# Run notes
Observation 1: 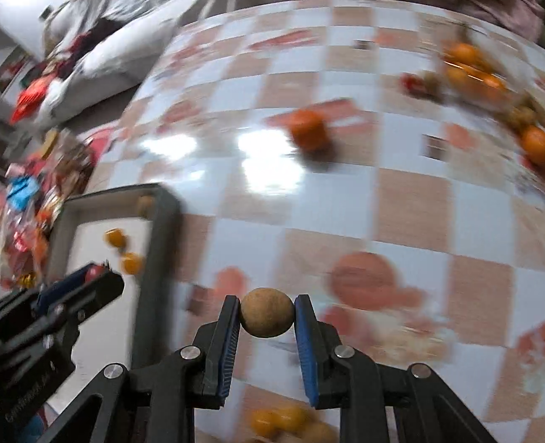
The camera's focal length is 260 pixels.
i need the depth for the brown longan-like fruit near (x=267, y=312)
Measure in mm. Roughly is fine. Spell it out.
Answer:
One hundred four millimetres.
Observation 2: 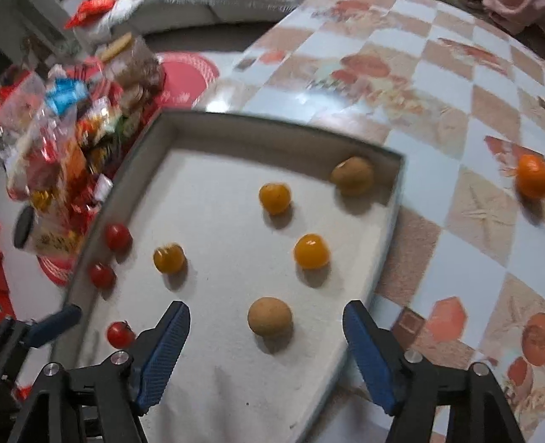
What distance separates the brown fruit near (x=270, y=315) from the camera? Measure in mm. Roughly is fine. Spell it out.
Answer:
One hundred thirty-seven millimetres.
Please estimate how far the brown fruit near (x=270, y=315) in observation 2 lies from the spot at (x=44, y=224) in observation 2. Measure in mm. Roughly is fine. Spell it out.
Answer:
Five hundred twenty-nine millimetres.
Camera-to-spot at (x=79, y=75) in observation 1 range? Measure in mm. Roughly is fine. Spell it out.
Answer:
One thousand ninety-two millimetres.
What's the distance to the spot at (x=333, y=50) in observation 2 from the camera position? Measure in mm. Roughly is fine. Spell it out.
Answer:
Two hundred thirty-seven millimetres.
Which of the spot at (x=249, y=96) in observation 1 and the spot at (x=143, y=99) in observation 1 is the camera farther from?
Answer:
The spot at (x=143, y=99) in observation 1.
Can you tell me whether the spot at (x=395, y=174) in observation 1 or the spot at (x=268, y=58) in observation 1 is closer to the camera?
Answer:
The spot at (x=395, y=174) in observation 1.
